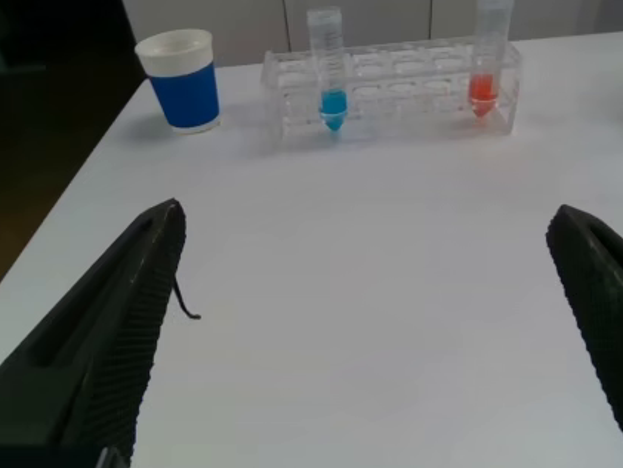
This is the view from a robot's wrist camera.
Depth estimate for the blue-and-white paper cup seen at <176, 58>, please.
Approximately 466 mm.
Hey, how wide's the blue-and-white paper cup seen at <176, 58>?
Approximately 63 mm.
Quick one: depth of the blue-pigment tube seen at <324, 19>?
Approximately 434 mm.
